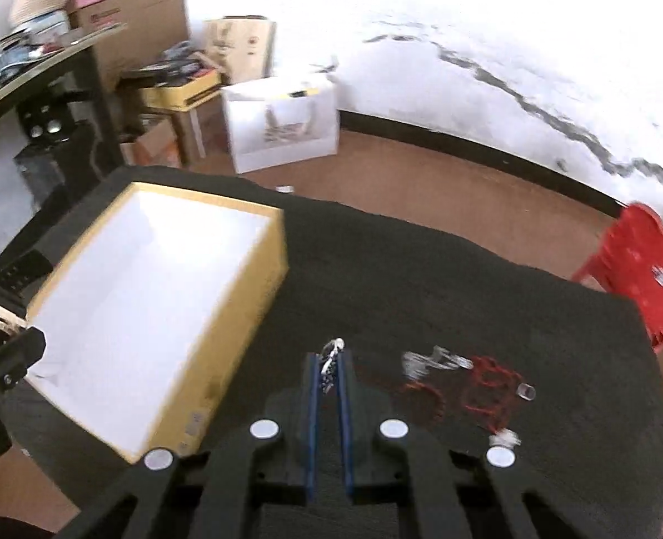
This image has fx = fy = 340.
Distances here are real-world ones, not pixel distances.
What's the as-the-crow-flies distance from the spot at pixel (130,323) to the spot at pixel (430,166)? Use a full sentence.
A string stretched from the spot at pixel (130,323) to the spot at pixel (430,166) would measure 55 inches.
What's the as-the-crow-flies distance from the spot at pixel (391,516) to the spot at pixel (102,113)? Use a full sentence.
A string stretched from the spot at pixel (391,516) to the spot at pixel (102,113) would measure 48 inches.
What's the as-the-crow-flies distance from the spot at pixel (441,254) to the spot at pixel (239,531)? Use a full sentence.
A string stretched from the spot at pixel (441,254) to the spot at pixel (239,531) would measure 19 inches.
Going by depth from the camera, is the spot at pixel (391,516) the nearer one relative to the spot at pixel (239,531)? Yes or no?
No.
